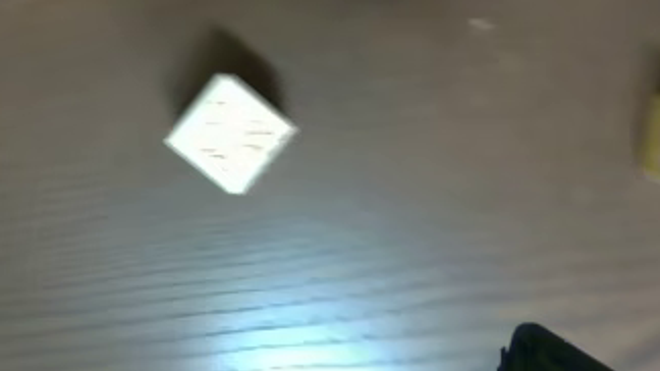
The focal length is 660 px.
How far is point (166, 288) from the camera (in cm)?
25.5
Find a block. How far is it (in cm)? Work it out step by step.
Location: (231, 133)
Opposite edges: (193, 104), (268, 164)
Apparent size = √((268 - 193)² + (164 - 104)²) = 96 px
Actual size ≈ 3.2 cm
Depth = focal length × actual size / apparent size = 660 × 3.2 / 96 = 22.0 cm
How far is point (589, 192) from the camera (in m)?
0.250
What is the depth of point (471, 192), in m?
0.251
